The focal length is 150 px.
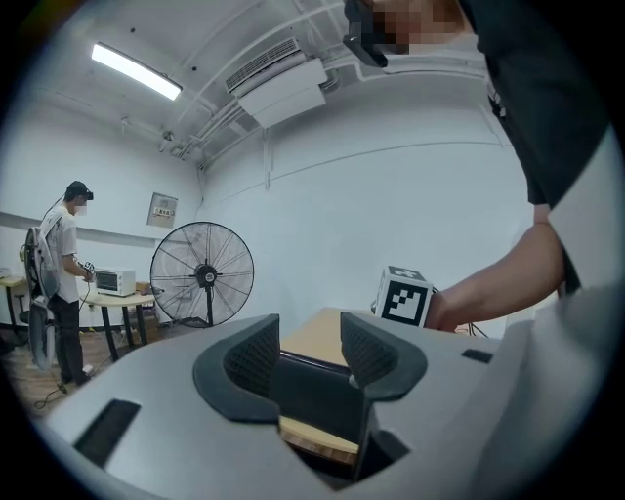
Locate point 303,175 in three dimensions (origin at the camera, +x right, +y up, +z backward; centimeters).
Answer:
(-8.7, 78.6, -154.9)

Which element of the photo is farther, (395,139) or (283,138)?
(283,138)

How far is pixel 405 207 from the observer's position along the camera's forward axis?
1.095m

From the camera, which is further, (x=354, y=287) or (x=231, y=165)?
(x=231, y=165)

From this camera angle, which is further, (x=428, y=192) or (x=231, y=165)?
(x=231, y=165)

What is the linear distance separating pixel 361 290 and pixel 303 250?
26.17 inches

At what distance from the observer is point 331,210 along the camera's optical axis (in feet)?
4.495

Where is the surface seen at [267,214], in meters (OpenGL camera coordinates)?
(-0.527, 0.378, -1.708)

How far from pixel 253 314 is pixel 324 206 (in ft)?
4.966

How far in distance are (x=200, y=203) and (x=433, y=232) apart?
367.5 centimetres

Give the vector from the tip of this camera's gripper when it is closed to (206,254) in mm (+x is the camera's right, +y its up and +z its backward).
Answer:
(-800, -12, -873)

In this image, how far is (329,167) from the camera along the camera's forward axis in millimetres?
1422

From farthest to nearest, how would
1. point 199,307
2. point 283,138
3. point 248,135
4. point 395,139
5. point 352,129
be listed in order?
point 248,135 → point 283,138 → point 352,129 → point 395,139 → point 199,307

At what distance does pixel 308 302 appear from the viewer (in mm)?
1375

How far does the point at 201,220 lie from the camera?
243.2 centimetres

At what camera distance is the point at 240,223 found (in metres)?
1.905

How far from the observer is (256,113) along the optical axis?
140.6cm

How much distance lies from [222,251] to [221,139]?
8.053ft

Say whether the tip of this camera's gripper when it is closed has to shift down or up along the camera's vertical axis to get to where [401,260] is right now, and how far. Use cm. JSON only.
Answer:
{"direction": "down", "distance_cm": 6.4}

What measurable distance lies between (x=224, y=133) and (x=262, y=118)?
1.101 m

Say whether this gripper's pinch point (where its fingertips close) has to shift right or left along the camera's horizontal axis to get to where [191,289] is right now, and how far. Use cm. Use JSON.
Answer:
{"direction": "left", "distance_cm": 87.7}

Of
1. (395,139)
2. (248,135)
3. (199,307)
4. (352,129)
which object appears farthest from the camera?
(248,135)

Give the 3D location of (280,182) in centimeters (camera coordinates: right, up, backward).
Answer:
(-36.4, 76.8, -167.6)

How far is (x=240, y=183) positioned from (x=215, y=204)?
0.703 meters

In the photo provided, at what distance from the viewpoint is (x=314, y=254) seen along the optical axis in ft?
4.585

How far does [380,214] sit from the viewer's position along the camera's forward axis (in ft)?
3.878

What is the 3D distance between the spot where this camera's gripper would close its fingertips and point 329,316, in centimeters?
106.4
